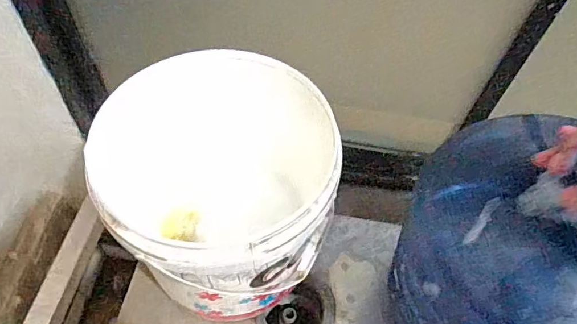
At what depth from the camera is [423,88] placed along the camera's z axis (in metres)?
0.747

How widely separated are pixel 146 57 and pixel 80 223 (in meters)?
0.332

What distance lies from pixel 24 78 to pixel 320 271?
2.561 feet

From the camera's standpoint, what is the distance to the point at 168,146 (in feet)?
2.293

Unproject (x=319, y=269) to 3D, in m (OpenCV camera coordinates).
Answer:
(0.053, 0.186, 0.785)

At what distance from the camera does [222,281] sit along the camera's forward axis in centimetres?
56.2

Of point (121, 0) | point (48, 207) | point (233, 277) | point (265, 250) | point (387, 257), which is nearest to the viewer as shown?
point (265, 250)

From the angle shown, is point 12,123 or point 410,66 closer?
point 410,66

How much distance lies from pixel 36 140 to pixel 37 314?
0.657 m

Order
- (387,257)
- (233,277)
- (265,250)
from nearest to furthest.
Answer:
(265,250) < (233,277) < (387,257)

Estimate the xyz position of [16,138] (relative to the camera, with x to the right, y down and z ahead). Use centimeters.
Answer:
(-62.2, -5.3, 102.1)

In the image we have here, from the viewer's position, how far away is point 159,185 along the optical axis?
2.353ft

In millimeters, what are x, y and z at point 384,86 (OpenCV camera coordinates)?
(165, -131, 780)

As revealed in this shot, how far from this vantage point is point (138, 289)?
2.444 feet

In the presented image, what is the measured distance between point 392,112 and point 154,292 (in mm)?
500

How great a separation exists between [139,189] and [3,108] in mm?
501

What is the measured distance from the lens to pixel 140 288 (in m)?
0.745

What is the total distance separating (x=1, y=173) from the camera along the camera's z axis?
1003mm

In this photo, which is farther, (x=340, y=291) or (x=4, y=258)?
(x=4, y=258)

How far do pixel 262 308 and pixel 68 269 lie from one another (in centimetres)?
28.2

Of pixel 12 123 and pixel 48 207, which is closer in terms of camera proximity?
pixel 12 123

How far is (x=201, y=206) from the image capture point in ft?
2.483

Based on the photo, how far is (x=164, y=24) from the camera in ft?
2.527
